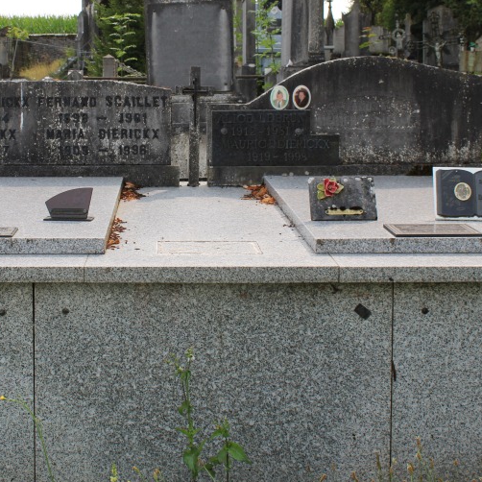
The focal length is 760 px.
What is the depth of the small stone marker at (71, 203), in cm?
395.7
